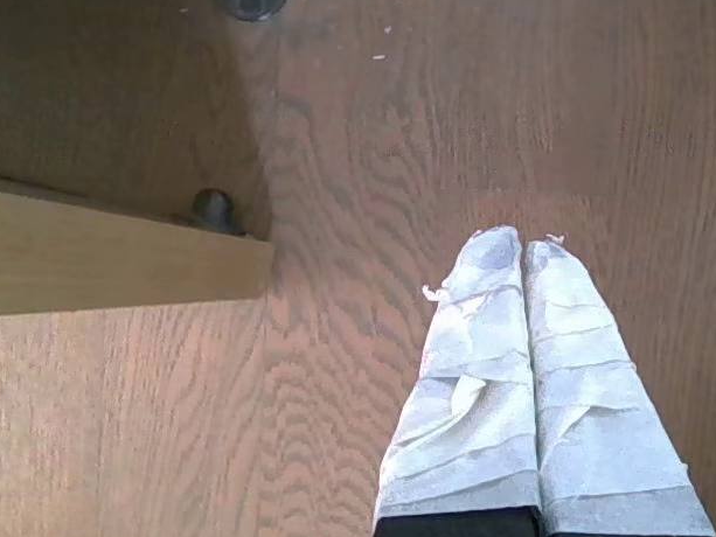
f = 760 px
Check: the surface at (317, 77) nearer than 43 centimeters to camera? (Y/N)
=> N.
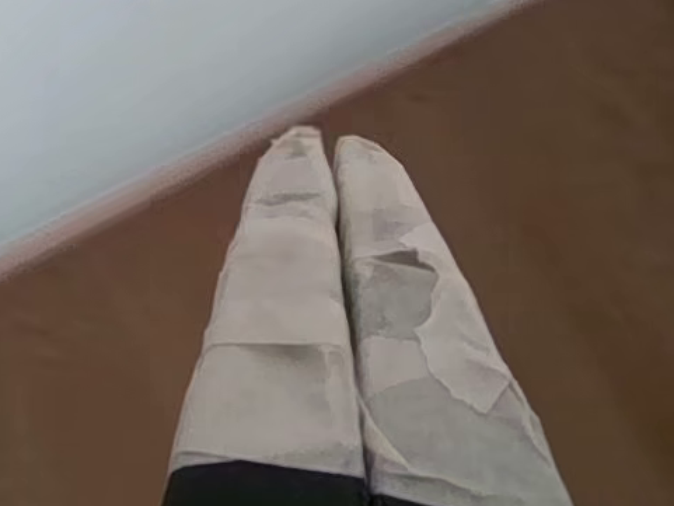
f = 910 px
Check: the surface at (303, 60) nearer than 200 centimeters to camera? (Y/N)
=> Y.
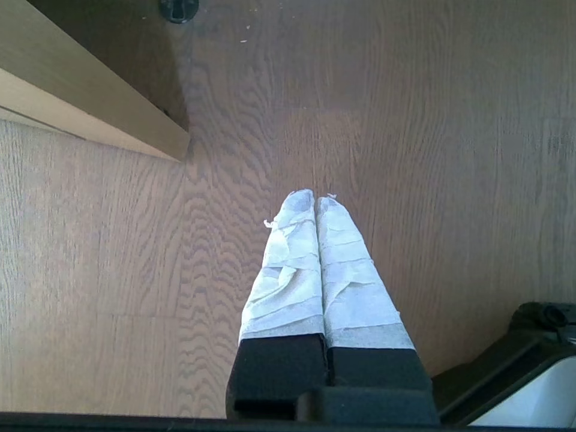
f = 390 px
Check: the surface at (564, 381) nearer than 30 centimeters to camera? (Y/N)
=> N.
